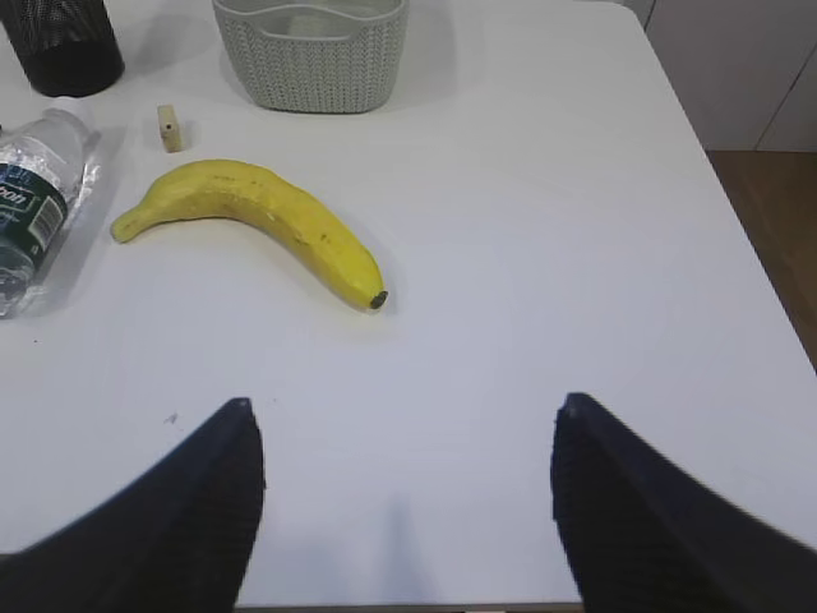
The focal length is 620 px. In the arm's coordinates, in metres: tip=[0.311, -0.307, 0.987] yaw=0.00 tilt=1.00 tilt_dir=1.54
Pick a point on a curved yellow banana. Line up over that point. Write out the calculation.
Curved yellow banana: pixel (257, 217)
Going straight down, the gripper lands at: (376, 580)
Gap right in the image ~ -0.084 m
Gap up in the image ~ 0.226 m
Image right, in the arm's axes = (cos(yaw), sin(yaw)) = (cos(0.00), sin(0.00)) = (1.000, 0.000)
Image up, in the arm's axes = (-sin(yaw), cos(yaw)) = (0.000, 1.000)
Move = gap right * image right + gap up * image up = -0.084 * (1.000, 0.000) + 0.226 * (0.000, 1.000) = (-0.084, 0.226) m
New position = tip + move = (0.311, -0.307) + (-0.084, 0.226) = (0.227, -0.081) m
Distance to move = sqrt((-0.084)**2 + 0.226**2) = 0.241 m
Lined up before moving (within 0.02 m)? 0.241 >= 0.02, so no
